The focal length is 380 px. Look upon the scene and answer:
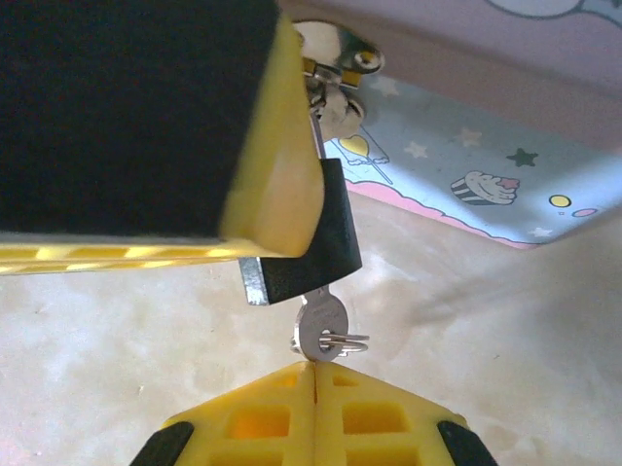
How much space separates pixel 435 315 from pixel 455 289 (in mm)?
12

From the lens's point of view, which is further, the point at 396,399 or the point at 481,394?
the point at 481,394

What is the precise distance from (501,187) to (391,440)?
0.242ft

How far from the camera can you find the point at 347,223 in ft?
0.276

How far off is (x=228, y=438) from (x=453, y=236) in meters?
0.101

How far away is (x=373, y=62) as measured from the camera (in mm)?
75

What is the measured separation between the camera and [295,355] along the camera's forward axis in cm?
12.0

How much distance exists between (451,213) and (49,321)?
0.136 metres

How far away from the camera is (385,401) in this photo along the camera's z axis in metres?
0.071

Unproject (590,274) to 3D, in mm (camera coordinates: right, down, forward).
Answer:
(97, 15, 131)

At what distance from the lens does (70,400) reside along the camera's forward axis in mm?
114

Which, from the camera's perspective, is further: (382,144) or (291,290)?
(382,144)

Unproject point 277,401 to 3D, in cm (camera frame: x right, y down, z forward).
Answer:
(-0.6, 3.2, 7.1)

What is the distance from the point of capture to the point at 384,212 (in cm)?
13.6

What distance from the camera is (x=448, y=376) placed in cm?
11.9

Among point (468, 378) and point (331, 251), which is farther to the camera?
point (468, 378)

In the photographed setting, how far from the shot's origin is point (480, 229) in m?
0.130
